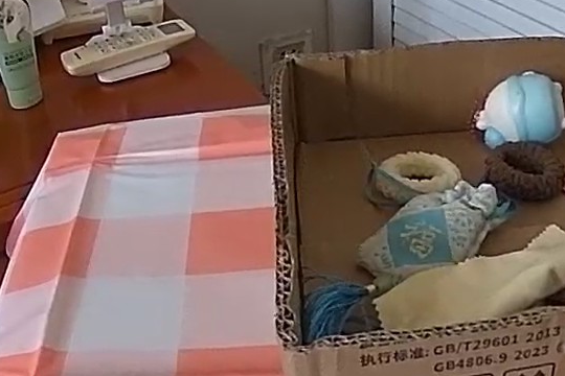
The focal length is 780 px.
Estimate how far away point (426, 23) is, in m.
1.051
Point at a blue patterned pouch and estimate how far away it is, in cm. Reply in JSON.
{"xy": [428, 234], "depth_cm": 37.1}
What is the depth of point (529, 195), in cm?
42.8
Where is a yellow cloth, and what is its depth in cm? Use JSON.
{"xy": [501, 286], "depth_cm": 32.8}
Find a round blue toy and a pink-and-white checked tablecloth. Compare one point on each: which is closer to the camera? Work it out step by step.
Round blue toy: at (527, 109), depth ≈ 45.4 cm
Pink-and-white checked tablecloth: at (208, 271), depth ≈ 41.1 cm
Comparison: 41.1 < 45.4
Closer to the camera: pink-and-white checked tablecloth
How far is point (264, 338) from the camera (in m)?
0.371
